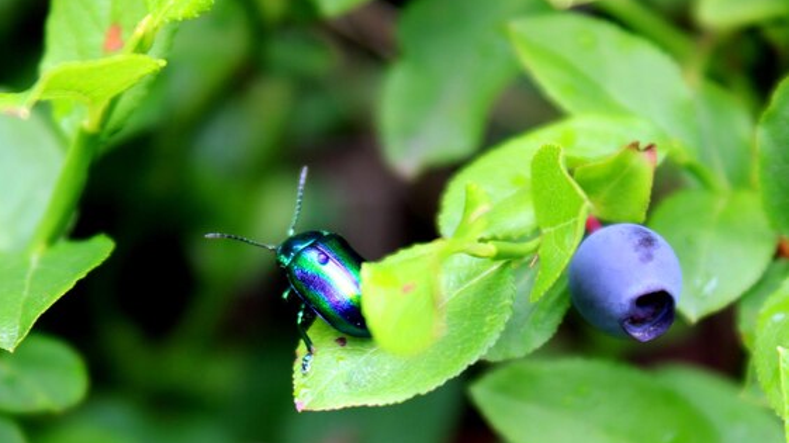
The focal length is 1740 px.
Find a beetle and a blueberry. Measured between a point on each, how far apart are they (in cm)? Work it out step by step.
Beetle: at (318, 277), depth: about 12.1 cm
Blueberry: at (626, 281), depth: about 10.8 cm
Gap in the image plane: about 1.9 cm
Depth gap = 12.1 - 10.8 = 1.3 cm
Straight-line distance = sqrt(gap in the image plane^2 + depth gap^2) = sqrt(1.9^2 + 1.3^2) = 2.3 cm
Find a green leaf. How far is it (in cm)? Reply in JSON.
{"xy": [606, 436], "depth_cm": 13.1}
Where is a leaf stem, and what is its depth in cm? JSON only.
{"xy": [66, 189], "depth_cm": 12.5}
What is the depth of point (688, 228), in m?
0.125
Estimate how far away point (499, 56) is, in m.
0.158
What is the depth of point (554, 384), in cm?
13.2
